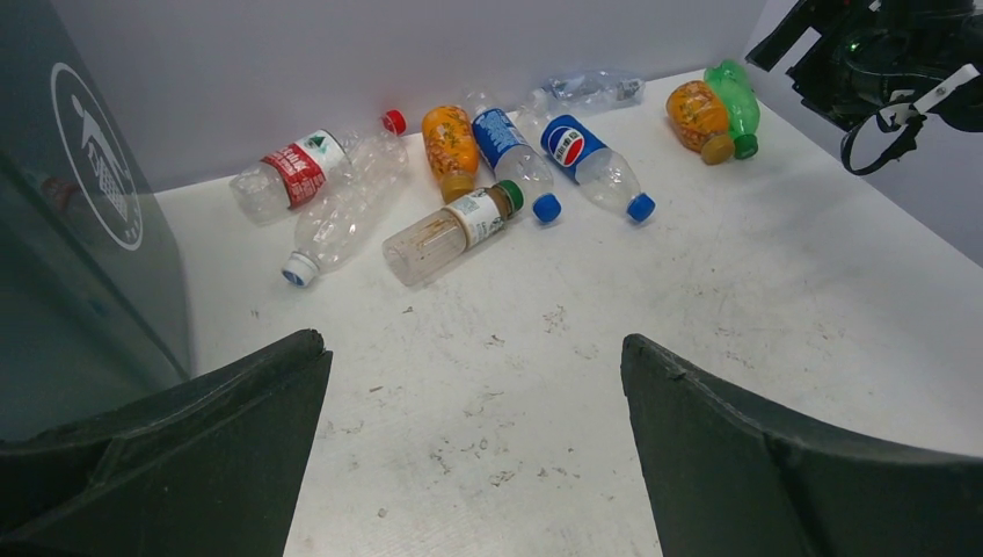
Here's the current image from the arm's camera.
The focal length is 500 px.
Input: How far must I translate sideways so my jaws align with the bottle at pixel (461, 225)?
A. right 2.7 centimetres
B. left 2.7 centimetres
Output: B.
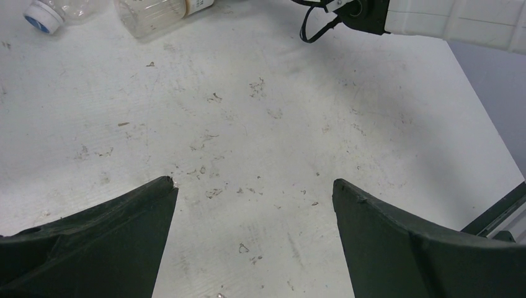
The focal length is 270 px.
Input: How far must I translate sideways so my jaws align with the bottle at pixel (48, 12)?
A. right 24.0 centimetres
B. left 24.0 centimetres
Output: B.
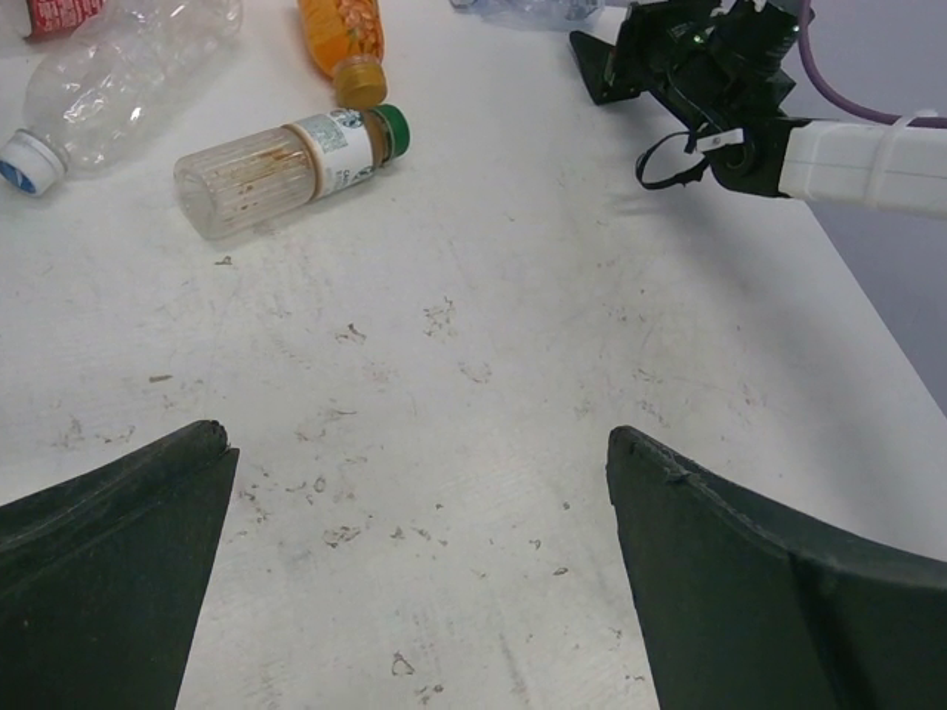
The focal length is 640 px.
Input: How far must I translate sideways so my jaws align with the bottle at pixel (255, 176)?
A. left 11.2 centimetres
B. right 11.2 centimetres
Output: A.
